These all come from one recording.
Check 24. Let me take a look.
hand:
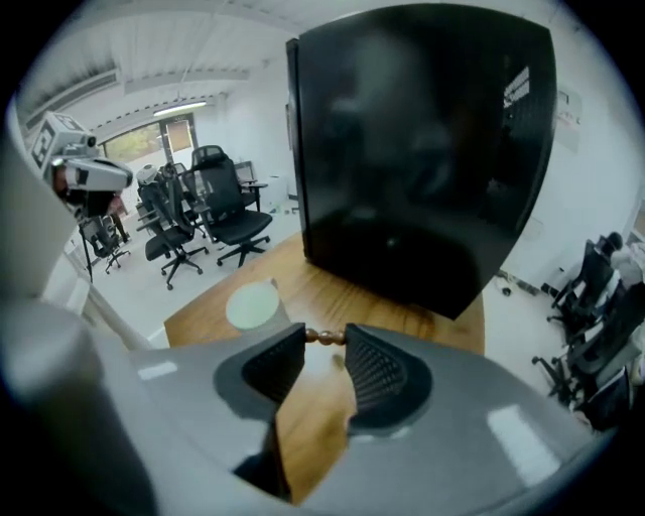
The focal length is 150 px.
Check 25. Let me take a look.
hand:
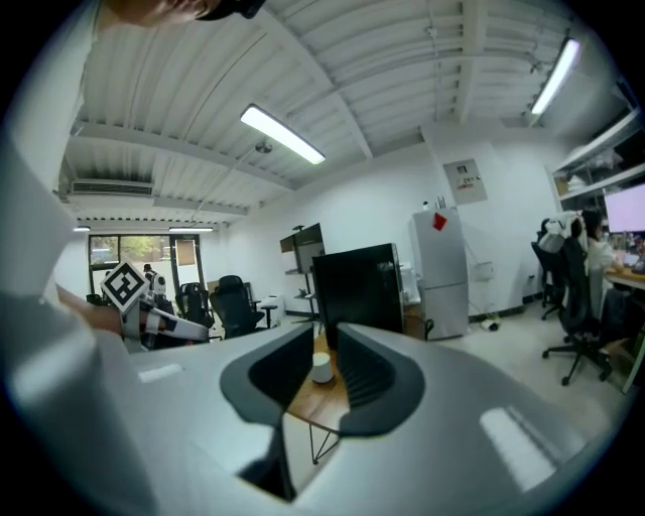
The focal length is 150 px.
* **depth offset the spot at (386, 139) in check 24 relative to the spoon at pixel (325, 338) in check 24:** 0.039 m
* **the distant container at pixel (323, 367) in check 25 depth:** 0.468 m
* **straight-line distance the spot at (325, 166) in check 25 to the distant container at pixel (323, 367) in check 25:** 2.957 m
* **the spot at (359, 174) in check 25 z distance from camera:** 2.303 m
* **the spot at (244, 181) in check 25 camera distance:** 2.606 m
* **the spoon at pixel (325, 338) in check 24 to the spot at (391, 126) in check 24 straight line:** 0.237 m
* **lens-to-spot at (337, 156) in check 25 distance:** 2.369 m
